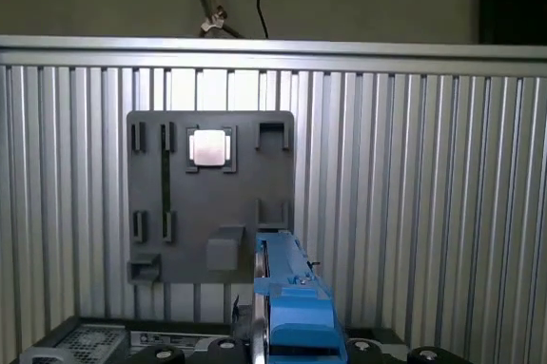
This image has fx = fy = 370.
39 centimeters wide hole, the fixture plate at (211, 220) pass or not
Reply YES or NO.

YES

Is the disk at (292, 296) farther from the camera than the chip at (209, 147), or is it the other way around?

Looks like the chip.

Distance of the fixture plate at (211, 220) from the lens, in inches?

It's about 18.4 inches away.

